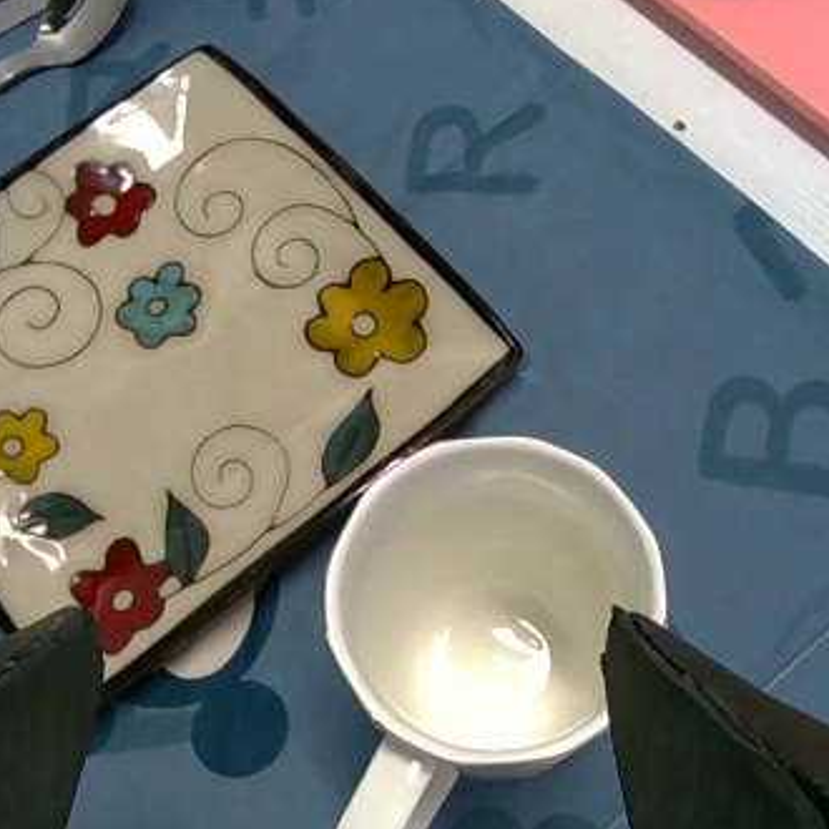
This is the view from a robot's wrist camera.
How far apart sideways are the gripper tips and the flowered plate located at <167, 345>, and in what direction? Measure in inches. Count right as positive. Answer: -3.4
How far would my fingertips travel in a straight line to get to the mug located at <483, 561>? Measure in inches. Answer: 5.4
Checking: how far is the flowered plate located at <167, 345> from my camera right now? Measure in inches. Answer: 15.5
